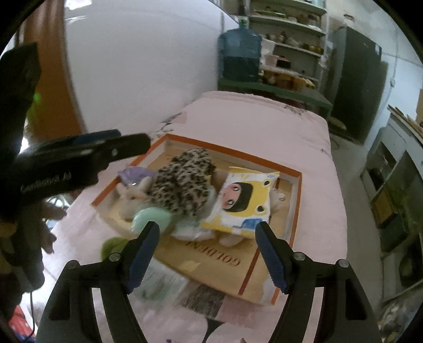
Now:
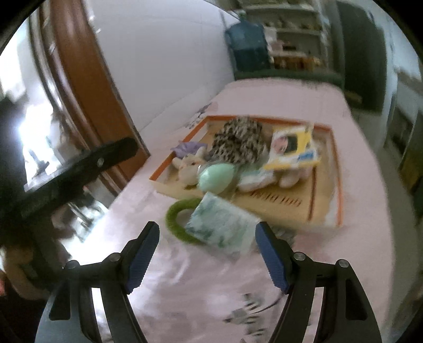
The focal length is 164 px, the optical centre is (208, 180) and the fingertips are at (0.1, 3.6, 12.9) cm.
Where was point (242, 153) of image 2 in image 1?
[182, 201]
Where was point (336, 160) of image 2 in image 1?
[296, 217]
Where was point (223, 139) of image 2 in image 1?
[167, 178]
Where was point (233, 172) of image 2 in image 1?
[169, 221]
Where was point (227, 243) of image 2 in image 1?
[150, 297]
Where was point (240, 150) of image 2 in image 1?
[181, 196]
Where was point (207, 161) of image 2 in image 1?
[149, 197]
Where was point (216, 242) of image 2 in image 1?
[139, 293]
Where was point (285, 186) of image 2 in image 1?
[224, 245]
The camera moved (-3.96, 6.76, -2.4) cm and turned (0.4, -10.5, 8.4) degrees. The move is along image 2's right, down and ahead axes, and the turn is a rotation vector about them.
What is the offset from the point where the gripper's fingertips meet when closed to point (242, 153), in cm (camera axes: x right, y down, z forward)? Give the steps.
Same point in image 1: (182, 201)
Lens distortion: small
With the camera's turn undone = (182, 201) rotated by (-0.4, 10.5, -8.4) degrees = (216, 203)
Parallax in y = 203 - 153 = 50 px
Pixels from centre = 203 - 180 = 23 px
Depth = (focal length * move down - pixels from centre * move ahead) / parallax = (164 * 6.76 - 23 * (-2.4)) / 50 = (1108.64 - (-55.2)) / 50 = 1163.84 / 50 = 23.3 cm
Right of the camera = (x - centre x) * depth / focal length = (242 - 208) * 23.3 / 164 = 4.8 cm
Down from the camera = (y - centre y) * depth / focal length = (153 - 180) * 23.3 / 164 = -3.8 cm
From the fingertips = (right, down, depth) - fingertips = (4.8, -3.8, 23.3) - (0.1, 3.6, 12.9) = (4.7, -7.4, 10.4) cm
Between the fingers? no
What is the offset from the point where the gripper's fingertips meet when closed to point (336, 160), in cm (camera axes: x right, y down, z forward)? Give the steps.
Same point in image 1: (296, 217)
Lens distortion: too large to triangulate
Depth by eye ≈ 20.3 cm
Right of the camera ≈ 20.6 cm
Down from the camera ≈ -3.3 cm
From the fingertips = (right, down, depth) - fingertips = (20.6, -3.3, 20.3) - (0.1, 3.6, 12.9) = (20.5, -6.9, 7.4) cm
Between the fingers? no
